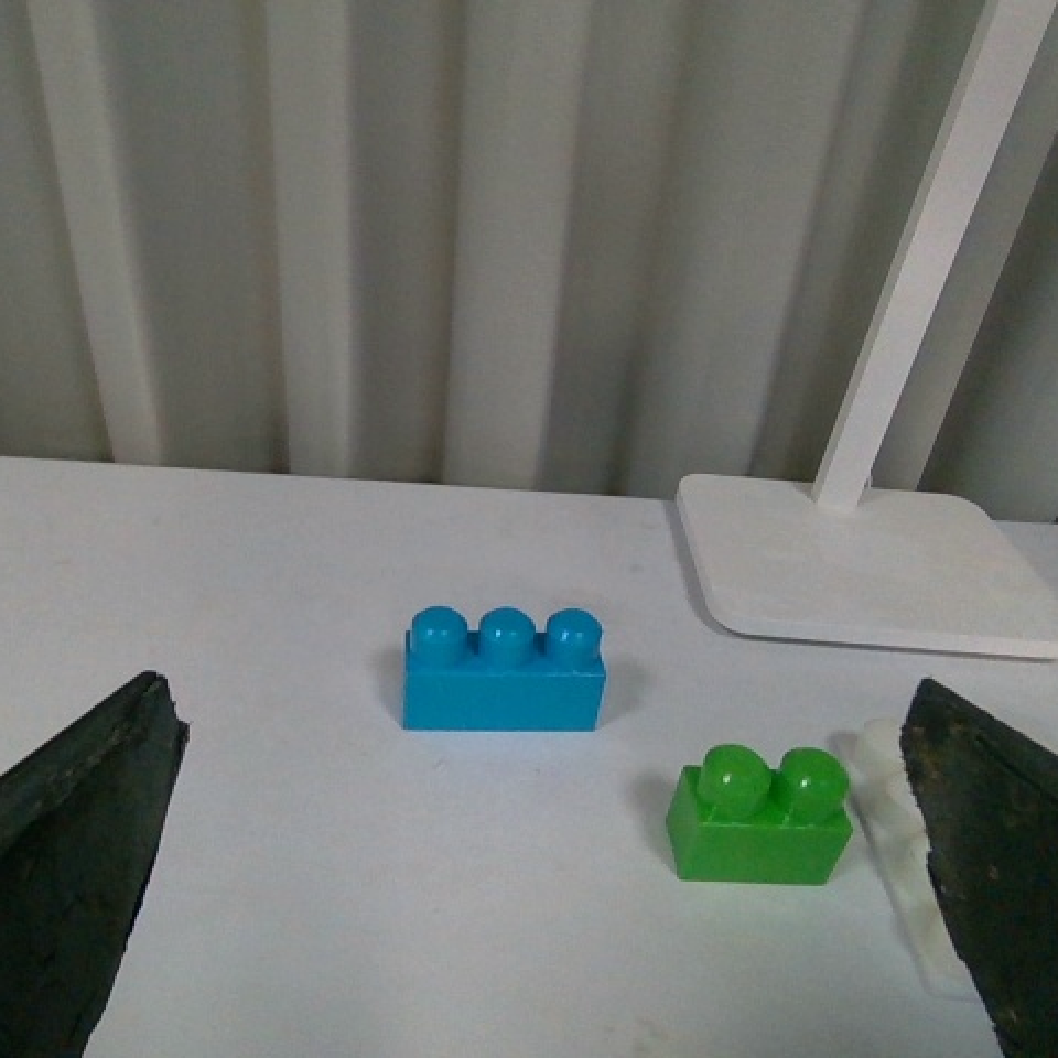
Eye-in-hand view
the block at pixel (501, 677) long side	0.10m
